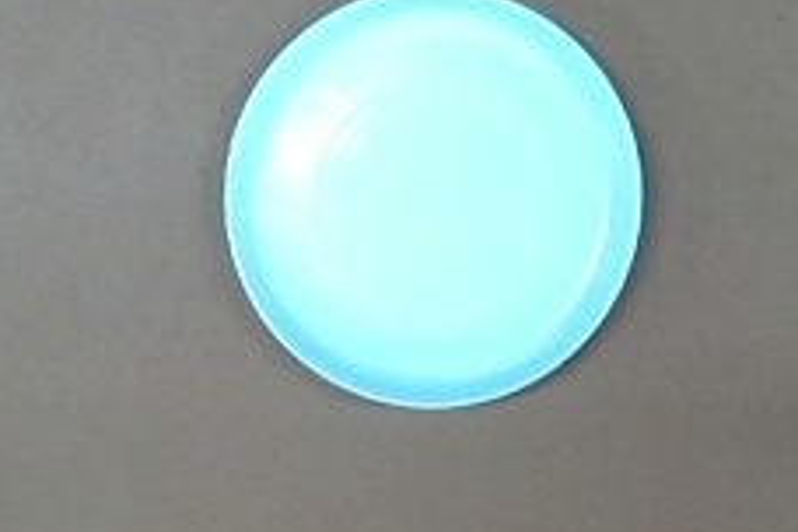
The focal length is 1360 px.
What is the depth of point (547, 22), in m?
0.587
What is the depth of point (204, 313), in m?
0.632
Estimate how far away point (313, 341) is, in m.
0.621
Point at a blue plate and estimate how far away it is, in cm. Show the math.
Location: (432, 166)
Edges: (225, 197), (642, 197)
Size in the image = 642 - 225 = 417 px
Actual size ≈ 18.6 cm
Distance = focal length * actual size / size in the image = 1360 * 18.6 / 417 = 60.7 cm
